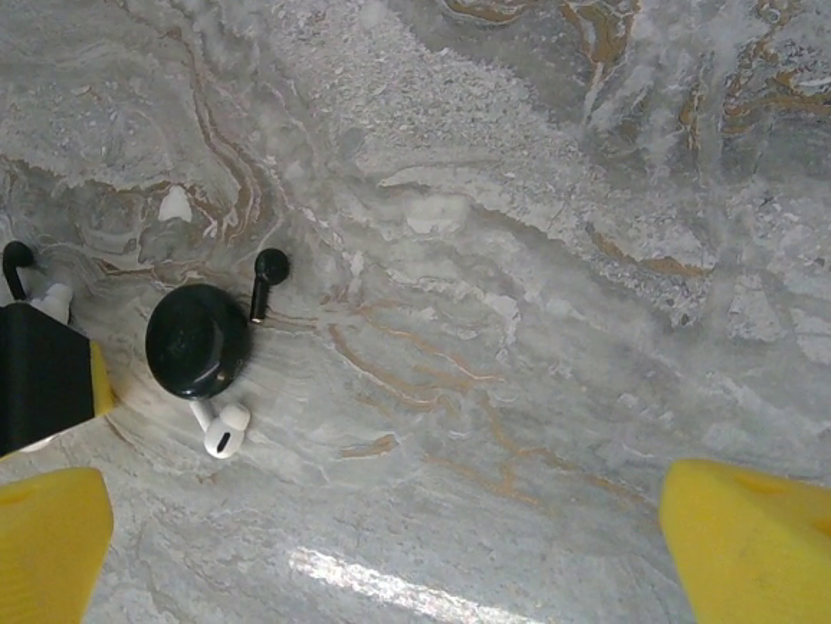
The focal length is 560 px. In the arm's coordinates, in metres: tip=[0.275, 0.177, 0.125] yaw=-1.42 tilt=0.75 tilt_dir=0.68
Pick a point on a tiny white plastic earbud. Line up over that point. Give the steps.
Tiny white plastic earbud: pixel (223, 429)
Spot straight below the gripper: (524, 431)
Offset right in the image ≈ -0.119 m
Offset up in the image ≈ -0.001 m
Image right, in the arm's axes = (cos(yaw), sin(yaw)) = (cos(-1.42), sin(-1.42)) = (0.150, -0.989)
Image up, in the arm's axes = (-sin(yaw), cos(yaw)) = (0.989, 0.150)
Move = offset right × image right + offset up × image up = -0.119 × (0.150, -0.989) + (-0.001) × (0.989, 0.150) = (-0.019, 0.118) m
Target = tip + move = (0.275, 0.177) + (-0.019, 0.118) = (0.256, 0.295) m
Length of the move = √((-0.019)² + 0.118²) = 0.120 m
Lined up to begin with (within 0.02 m)? 0.120 ≥ 0.02, so no
